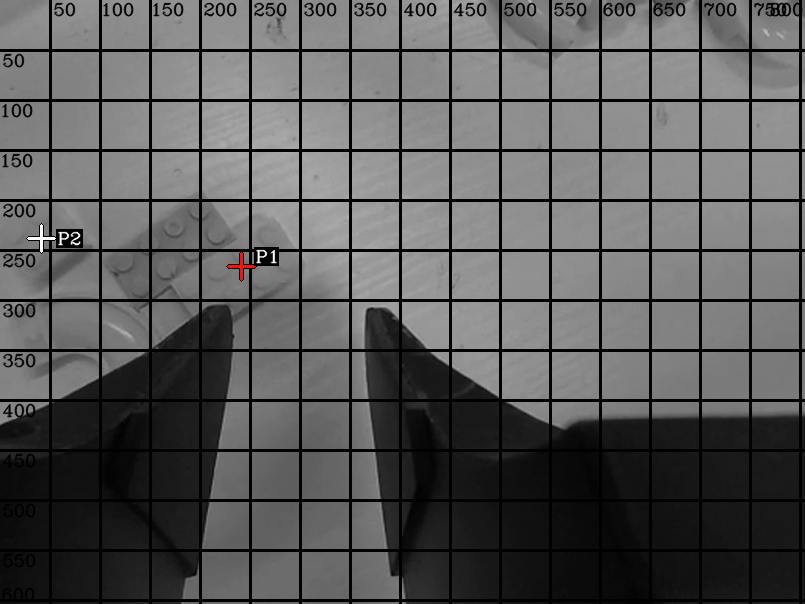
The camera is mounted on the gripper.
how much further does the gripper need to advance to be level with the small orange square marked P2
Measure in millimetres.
16

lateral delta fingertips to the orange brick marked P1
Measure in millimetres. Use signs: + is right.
-17

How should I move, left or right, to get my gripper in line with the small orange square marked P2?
left

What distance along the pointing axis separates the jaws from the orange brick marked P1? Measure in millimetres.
16

